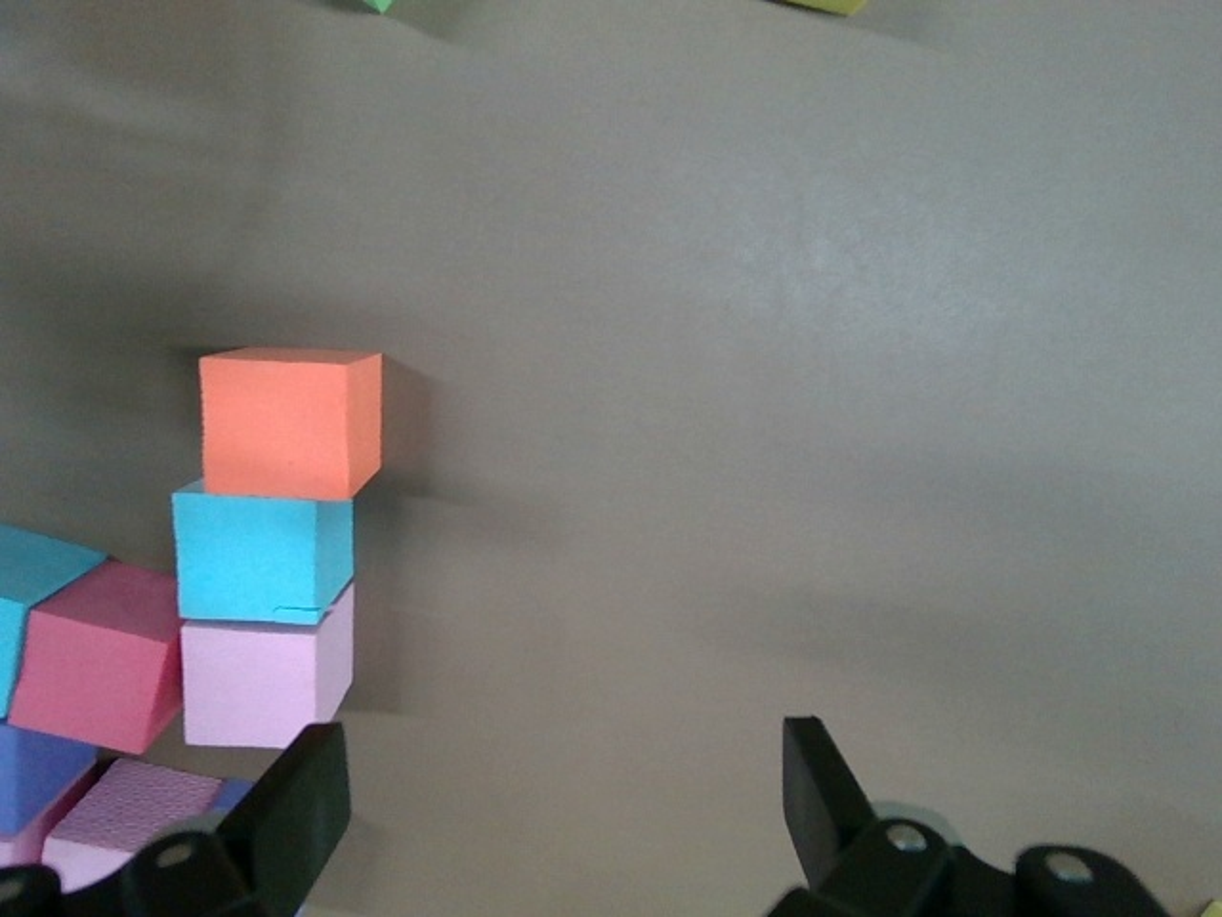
Looking at the gripper camera image, is the light blue cube located at 260,558 narrower than 4 centimeters? (Y/N)
=> N
Camera stays still; the light blue cube located at 260,558 moves. Right or left to be horizontally centred?
=> right
Please state how far the orange block located at 291,415 has to travel left/right, up/down and forward/back, in directions relative to the camera, to get to the light blue cube located at 260,558.
=> left 2.0 centimeters / down 6.3 centimeters / forward 1.4 centimeters
